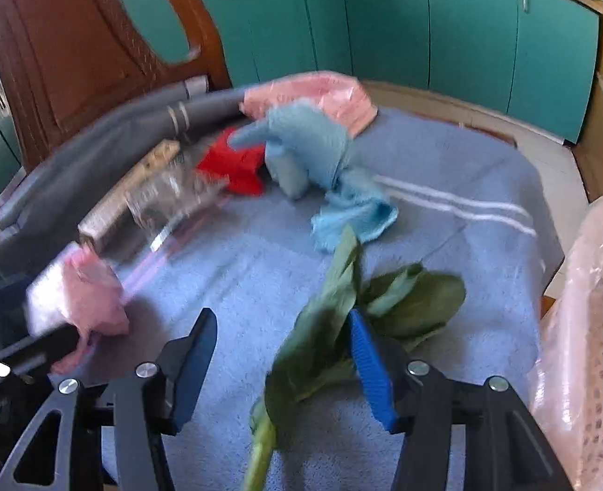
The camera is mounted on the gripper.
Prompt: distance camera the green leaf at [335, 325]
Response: About 11.6 cm

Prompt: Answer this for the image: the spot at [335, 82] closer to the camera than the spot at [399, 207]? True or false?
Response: False

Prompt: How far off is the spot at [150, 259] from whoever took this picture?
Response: About 20.0 cm

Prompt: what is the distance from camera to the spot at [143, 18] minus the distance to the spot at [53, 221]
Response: About 22.9 cm

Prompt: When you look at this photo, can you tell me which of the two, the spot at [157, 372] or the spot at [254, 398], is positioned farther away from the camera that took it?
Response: The spot at [254, 398]

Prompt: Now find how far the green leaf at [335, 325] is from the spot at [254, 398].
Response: About 5.6 cm

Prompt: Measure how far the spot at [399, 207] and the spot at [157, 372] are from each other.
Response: About 17.7 cm

